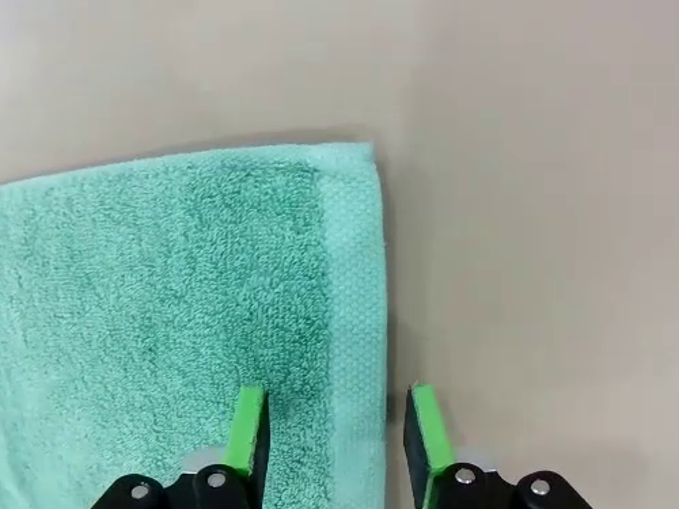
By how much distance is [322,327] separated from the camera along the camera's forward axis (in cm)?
15.1

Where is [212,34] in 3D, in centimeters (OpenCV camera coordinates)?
(-4.1, -7.2, 14.7)

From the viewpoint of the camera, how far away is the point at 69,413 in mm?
177

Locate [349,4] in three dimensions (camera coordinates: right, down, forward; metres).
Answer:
(0.003, -0.077, 0.138)

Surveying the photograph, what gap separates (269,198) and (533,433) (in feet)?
0.390

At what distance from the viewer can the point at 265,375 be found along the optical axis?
156 mm

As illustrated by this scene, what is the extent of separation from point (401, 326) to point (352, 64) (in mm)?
83

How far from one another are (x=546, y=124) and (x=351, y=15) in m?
0.068

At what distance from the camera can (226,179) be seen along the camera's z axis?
0.484 feet

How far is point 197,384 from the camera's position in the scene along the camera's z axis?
0.162 metres

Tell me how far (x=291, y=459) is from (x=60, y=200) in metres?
0.126

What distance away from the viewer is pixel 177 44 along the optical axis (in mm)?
149

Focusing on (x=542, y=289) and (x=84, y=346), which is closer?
(x=542, y=289)

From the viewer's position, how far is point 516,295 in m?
0.147

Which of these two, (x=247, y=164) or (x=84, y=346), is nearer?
(x=247, y=164)

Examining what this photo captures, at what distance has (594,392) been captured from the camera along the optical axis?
149 millimetres

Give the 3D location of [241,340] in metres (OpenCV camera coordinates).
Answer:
(-0.032, 0.028, 0.156)

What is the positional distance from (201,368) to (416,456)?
0.267ft

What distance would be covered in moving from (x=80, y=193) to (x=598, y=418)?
201 millimetres

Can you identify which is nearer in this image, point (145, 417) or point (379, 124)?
point (379, 124)

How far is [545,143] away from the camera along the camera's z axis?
13.7 cm
